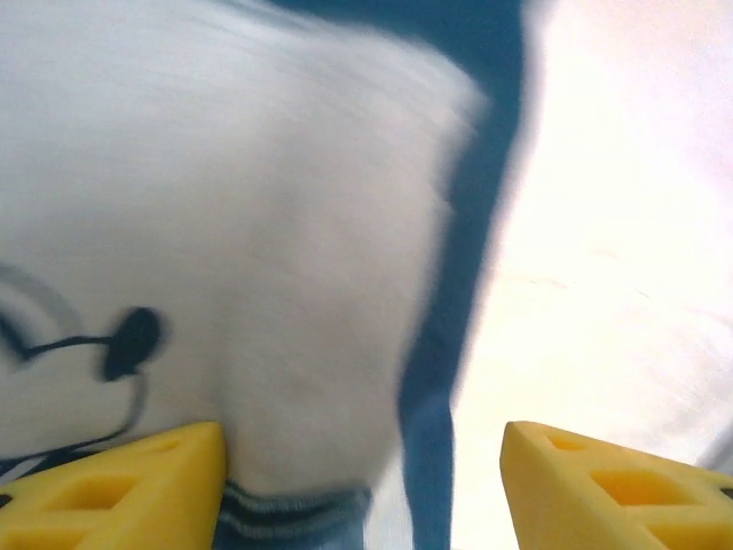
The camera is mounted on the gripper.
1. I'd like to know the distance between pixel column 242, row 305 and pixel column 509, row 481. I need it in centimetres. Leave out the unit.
6.6
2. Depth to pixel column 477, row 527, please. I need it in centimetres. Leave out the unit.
14.6
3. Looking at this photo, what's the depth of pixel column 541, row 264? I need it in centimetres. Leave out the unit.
14.3
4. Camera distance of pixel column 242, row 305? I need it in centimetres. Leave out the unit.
9.7
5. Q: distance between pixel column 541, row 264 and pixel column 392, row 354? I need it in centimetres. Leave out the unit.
6.0
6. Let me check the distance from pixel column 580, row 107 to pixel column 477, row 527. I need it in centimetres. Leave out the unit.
14.0
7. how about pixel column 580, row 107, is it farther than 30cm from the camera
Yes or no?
no
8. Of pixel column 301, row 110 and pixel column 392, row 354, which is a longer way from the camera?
pixel column 392, row 354
